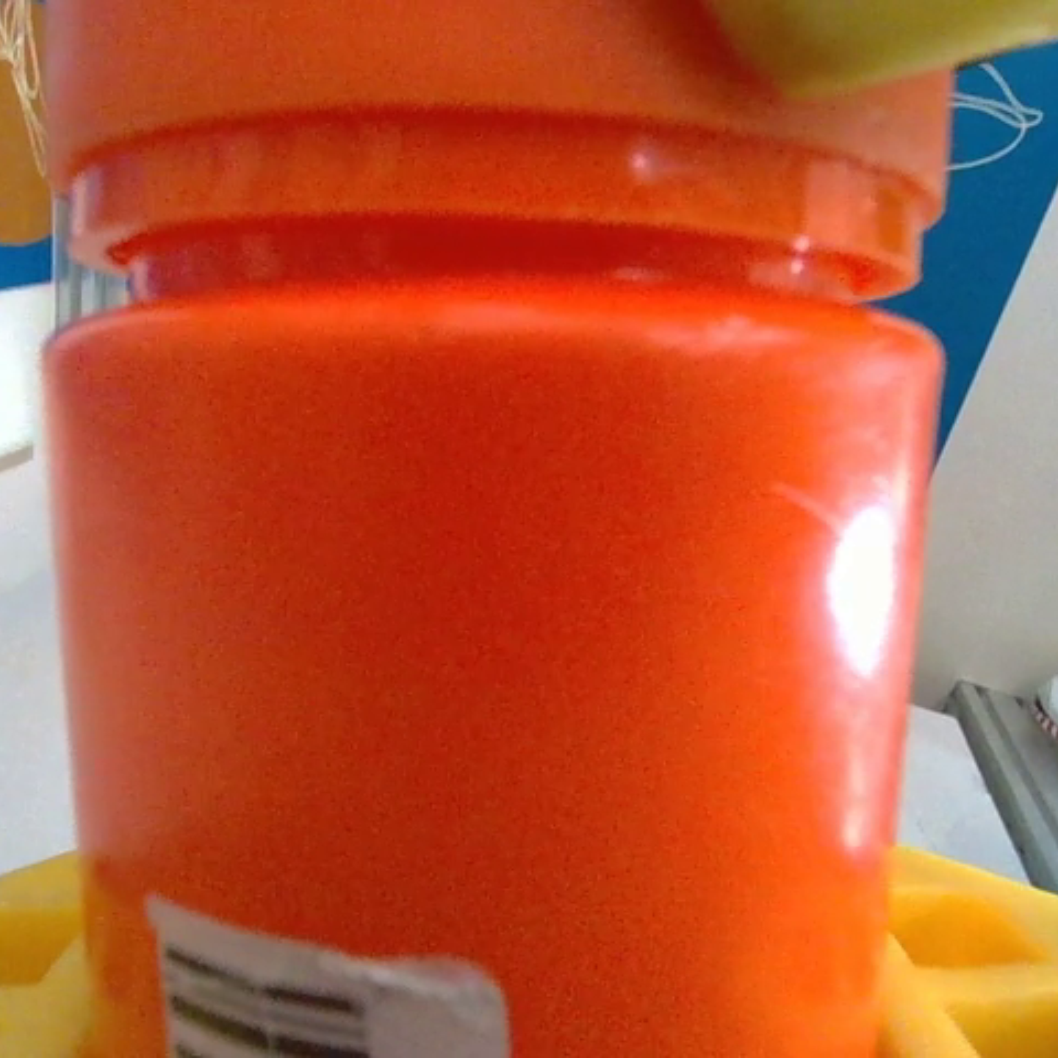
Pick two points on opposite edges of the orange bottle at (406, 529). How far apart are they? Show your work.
True size ≈ 5.4 cm
Opposite edges: (56, 529), (922, 529)
Size in the image = 922 - 56 = 866 px
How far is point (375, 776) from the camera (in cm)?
4.8
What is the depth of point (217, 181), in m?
0.048
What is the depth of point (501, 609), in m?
0.046
